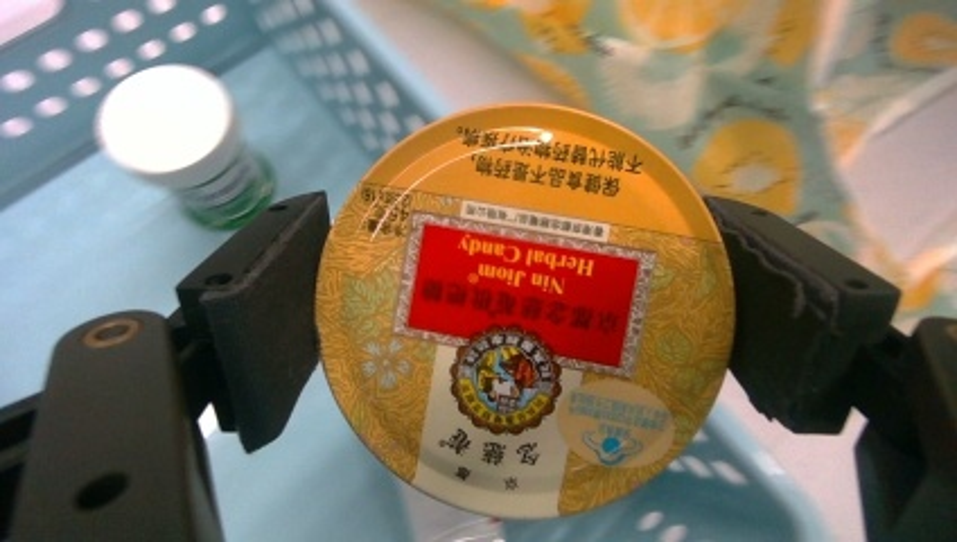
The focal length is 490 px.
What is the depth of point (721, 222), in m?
0.084
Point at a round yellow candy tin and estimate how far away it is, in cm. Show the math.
Location: (527, 296)
Opposite edges: (317, 310), (732, 310)
Span in pixels = 732 − 317 = 415 px
True span ≈ 6.3 cm
Depth = focal length × true span ÷ span in pixels = 490 × 6.3 ÷ 415 = 7.4 cm
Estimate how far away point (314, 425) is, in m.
0.190
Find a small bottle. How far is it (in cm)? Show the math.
Location: (168, 123)
Opposite edges: (162, 184), (226, 94)
Span in pixels = √((226 − 162)² + (184 − 94)²) = 110 px
True span ≈ 3.6 cm
Depth = focal length × true span ÷ span in pixels = 490 × 3.6 ÷ 110 = 16.0 cm
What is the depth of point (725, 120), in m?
0.187
